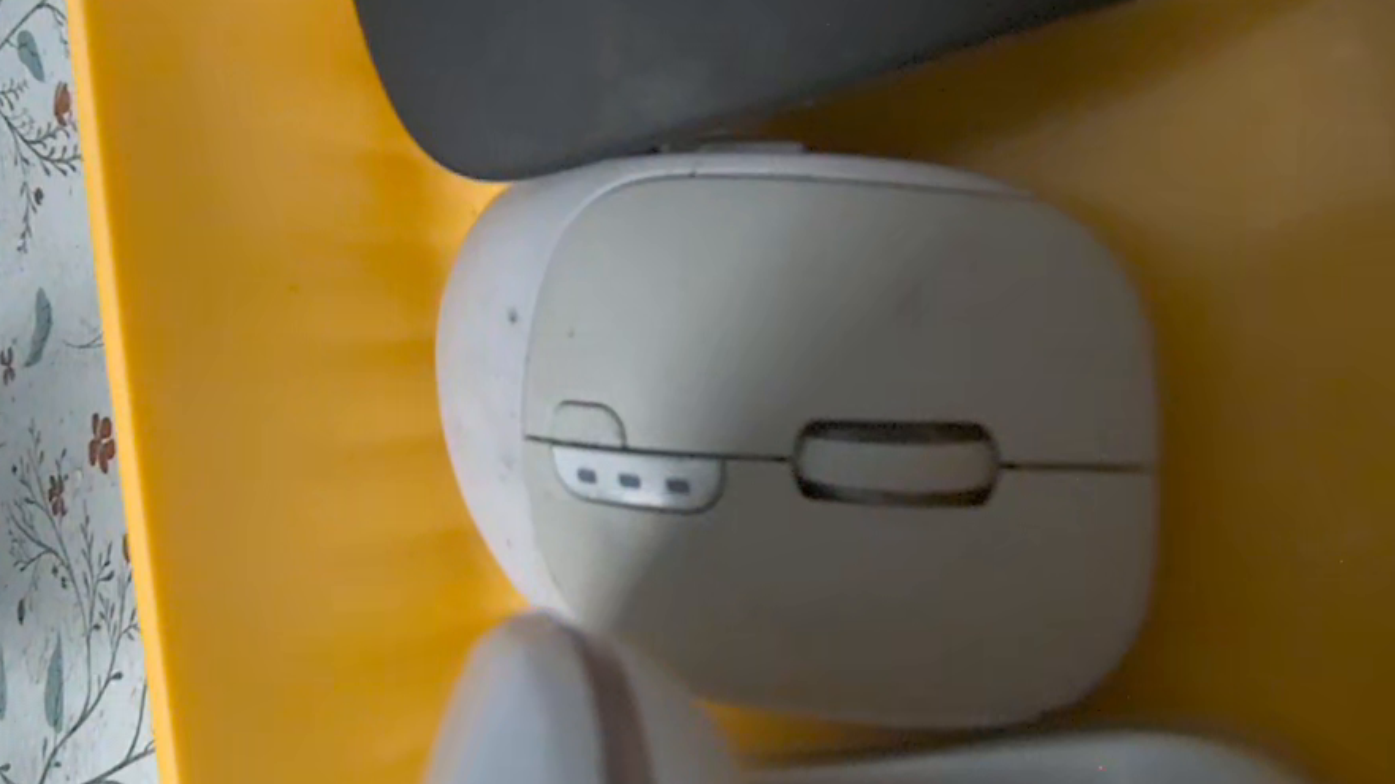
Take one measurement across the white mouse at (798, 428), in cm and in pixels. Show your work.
True size ≈ 5.8 cm
Edge pixels: (766, 706), (830, 155)
Size in the image = sqrt((830 - 766)^2 + (706 - 155)^2) = 555 px
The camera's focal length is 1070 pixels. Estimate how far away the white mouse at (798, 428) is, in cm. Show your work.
Distance from the camera = focal length * true size / size in the image = 1070 * 5.8 / 555 = 11.2 cm
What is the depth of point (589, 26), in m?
0.117
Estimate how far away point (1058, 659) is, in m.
0.111
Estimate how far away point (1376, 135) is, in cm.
10.5
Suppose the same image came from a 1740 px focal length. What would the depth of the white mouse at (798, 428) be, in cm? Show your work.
Distance from the camera = focal length * true size / size in the image = 1740 * 5.8 / 555 = 18.2 cm
